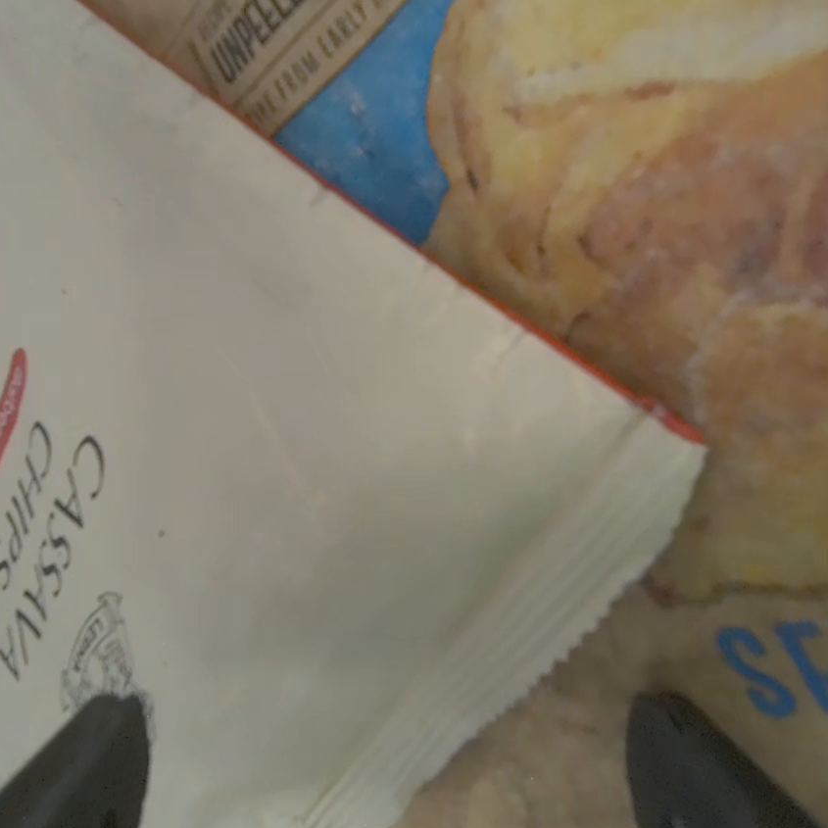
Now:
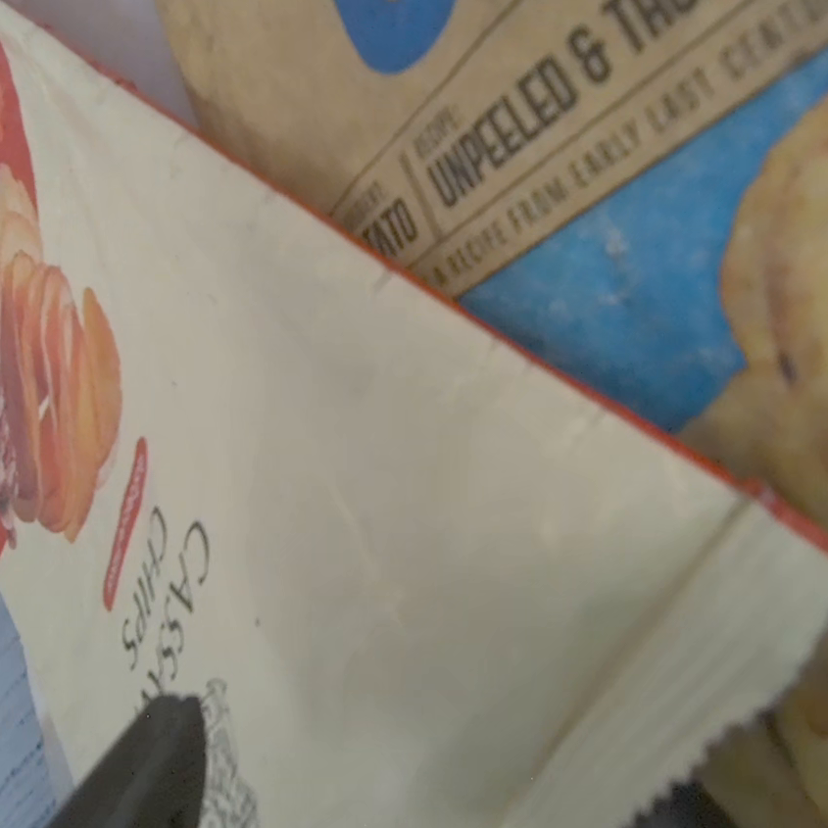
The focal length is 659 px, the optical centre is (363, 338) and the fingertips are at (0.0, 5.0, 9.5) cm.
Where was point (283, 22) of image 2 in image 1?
out of view
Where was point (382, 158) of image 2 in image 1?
[175, 45]
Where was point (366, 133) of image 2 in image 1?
[160, 24]
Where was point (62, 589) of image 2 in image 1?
out of view
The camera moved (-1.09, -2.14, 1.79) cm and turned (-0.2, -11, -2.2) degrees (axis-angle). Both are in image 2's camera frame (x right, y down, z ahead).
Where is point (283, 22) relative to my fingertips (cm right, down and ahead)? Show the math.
Match in image 1: out of view, so can't triangulate
Depth by eye ≈ 9.8 cm
Right of the camera ≈ -1.2 cm
Down from the camera ≈ -4.4 cm
Offset = (right, down, depth) - fingertips = (-1.2, -4.4, 9.8) - (0.0, 5.0, 9.5) = (-1.2, -9.4, 0.3) cm
Between the fingers? no
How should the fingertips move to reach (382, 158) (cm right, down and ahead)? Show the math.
Match in image 1: (175, 45)
Lens distortion: small, but non-square pixels can throw off triangulation
Depth by eye ≈ 8.8 cm
Right of the camera ≈ 0.3 cm
Down from the camera ≈ -2.2 cm
Offset = (right, down, depth) - fingertips = (0.3, -2.2, 8.8) - (0.0, 5.0, 9.5) = (0.3, -7.2, -0.7) cm
Between the fingers? no
